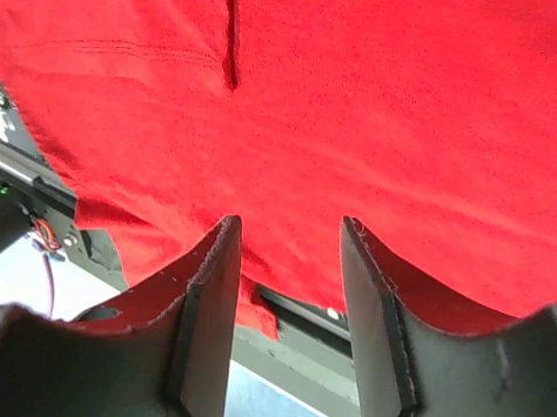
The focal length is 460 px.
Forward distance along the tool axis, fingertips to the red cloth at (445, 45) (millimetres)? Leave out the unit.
79
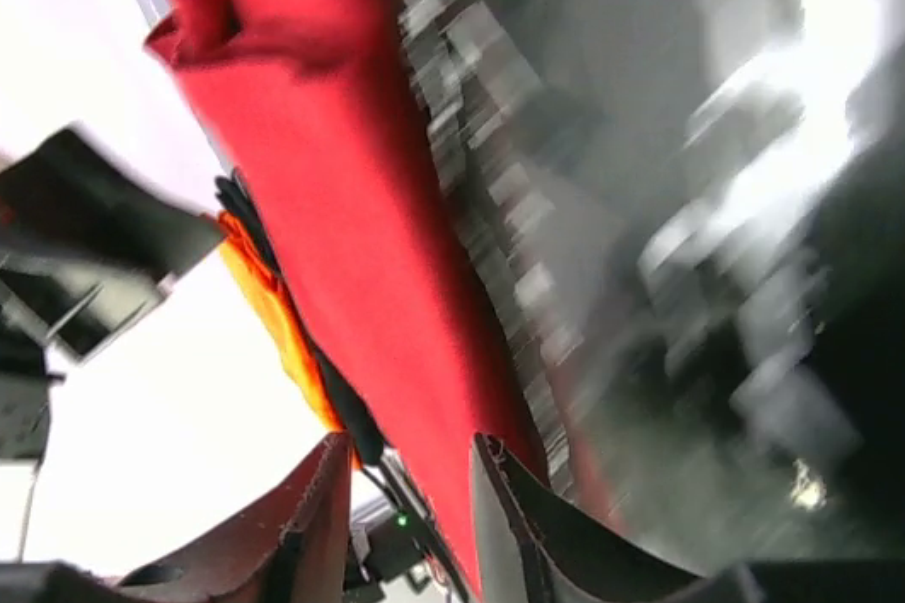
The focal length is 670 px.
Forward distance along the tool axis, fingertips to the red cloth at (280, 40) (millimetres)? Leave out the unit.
64
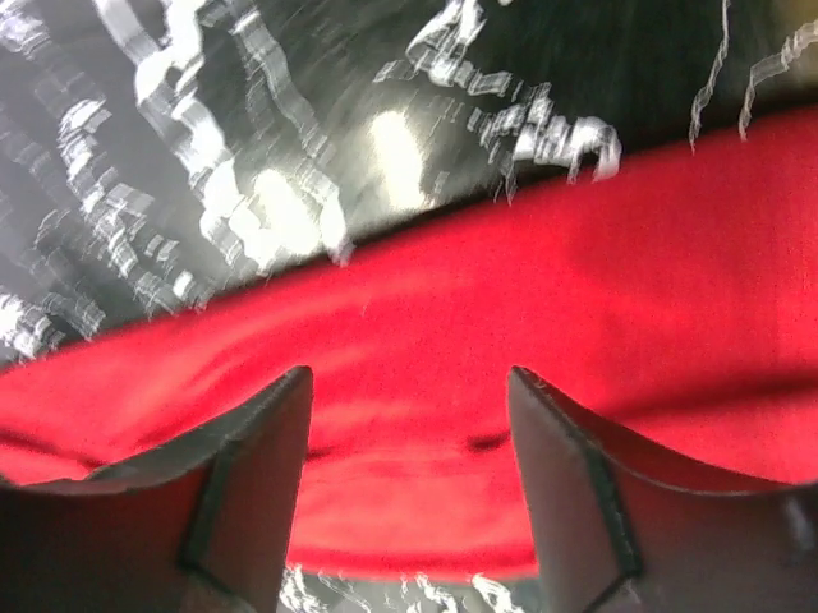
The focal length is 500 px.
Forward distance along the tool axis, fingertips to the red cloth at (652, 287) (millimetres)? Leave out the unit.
37
